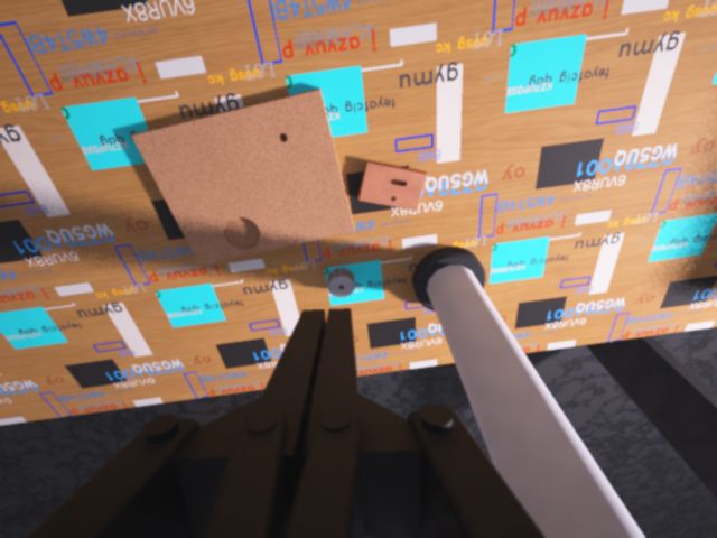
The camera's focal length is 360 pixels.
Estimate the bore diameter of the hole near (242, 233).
4.0 centimeters
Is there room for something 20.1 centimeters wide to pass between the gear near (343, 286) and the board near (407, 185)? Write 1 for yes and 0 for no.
0
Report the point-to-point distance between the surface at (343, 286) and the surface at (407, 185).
14.4 centimeters
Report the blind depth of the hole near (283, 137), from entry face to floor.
0.7 centimeters
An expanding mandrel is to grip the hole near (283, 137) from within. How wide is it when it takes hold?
0.8 centimeters
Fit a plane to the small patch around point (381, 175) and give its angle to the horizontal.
0°
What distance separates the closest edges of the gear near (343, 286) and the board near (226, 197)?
4.8 centimeters
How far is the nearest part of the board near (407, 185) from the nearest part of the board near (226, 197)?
1.2 centimeters
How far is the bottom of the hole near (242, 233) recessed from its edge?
0.8 centimeters
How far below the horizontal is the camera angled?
58°
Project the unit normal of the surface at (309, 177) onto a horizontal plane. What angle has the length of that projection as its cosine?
90°
